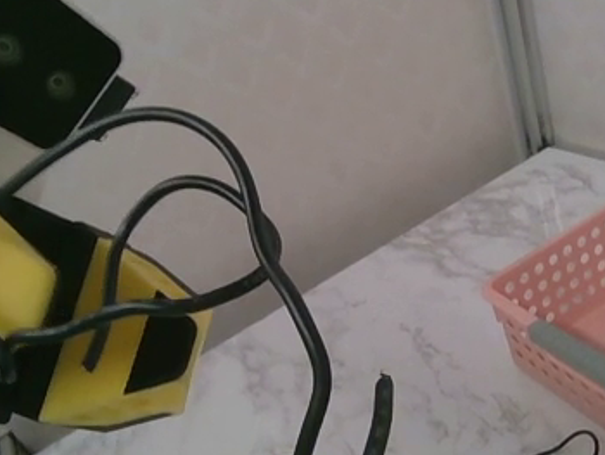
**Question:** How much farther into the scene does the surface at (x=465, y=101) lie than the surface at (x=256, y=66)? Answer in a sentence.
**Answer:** The depth offset of the surface at (x=465, y=101) relative to the surface at (x=256, y=66) is 13.2 centimetres.

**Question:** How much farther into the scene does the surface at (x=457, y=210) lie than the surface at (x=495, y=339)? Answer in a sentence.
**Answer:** The depth offset of the surface at (x=457, y=210) relative to the surface at (x=495, y=339) is 22.0 centimetres.

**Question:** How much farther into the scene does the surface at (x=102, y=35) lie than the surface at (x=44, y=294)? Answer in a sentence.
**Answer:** The depth offset of the surface at (x=102, y=35) relative to the surface at (x=44, y=294) is 7.7 centimetres.

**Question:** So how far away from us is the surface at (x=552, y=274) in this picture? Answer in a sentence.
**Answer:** From the lens, the surface at (x=552, y=274) is about 52.0 centimetres away.

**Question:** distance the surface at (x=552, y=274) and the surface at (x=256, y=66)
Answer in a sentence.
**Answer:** Between the surface at (x=552, y=274) and the surface at (x=256, y=66), the distance is 37.3 centimetres.

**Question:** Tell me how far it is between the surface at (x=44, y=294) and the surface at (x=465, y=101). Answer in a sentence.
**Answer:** The surface at (x=44, y=294) and the surface at (x=465, y=101) sit about 78.0 centimetres from each other.

